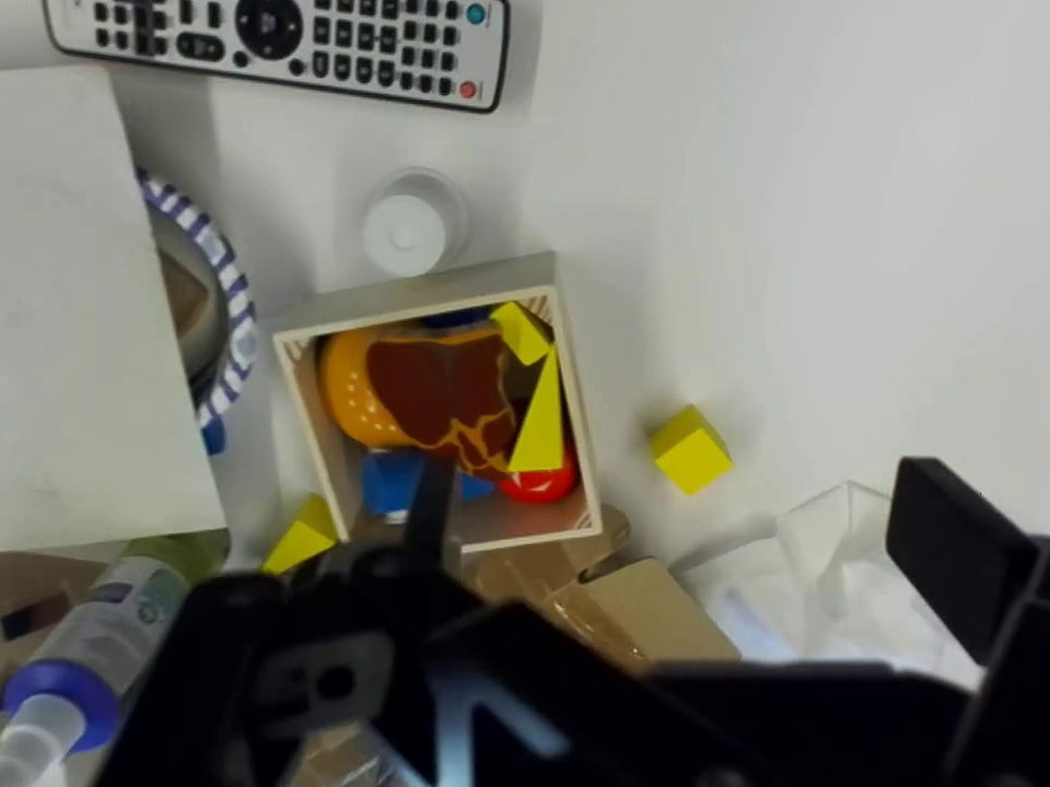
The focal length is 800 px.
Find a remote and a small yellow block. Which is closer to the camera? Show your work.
Remote: at (400, 50), depth ~ 35.0 cm
Small yellow block: at (687, 446), depth ~ 40.1 cm
Comparison: 35.0 < 40.1
Closer: remote
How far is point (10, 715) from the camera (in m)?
0.351
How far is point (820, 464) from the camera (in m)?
0.440
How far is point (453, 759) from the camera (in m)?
0.099
